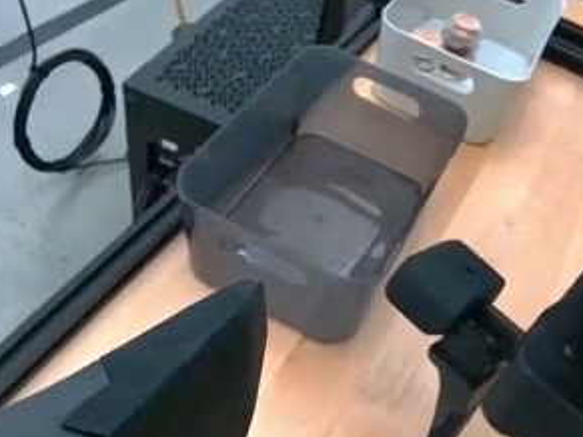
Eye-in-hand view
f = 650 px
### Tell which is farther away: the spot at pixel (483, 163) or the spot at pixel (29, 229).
My answer is the spot at pixel (29, 229).

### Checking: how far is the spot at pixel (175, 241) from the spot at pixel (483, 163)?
My estimate is 27.6 centimetres.

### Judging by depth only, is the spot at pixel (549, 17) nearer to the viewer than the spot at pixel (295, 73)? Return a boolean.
False

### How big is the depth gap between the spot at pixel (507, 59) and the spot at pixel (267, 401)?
27.5 centimetres more distance.

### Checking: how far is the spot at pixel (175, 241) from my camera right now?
46.2 centimetres from the camera.

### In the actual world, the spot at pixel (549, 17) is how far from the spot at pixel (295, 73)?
That's roughly 32.1 centimetres.

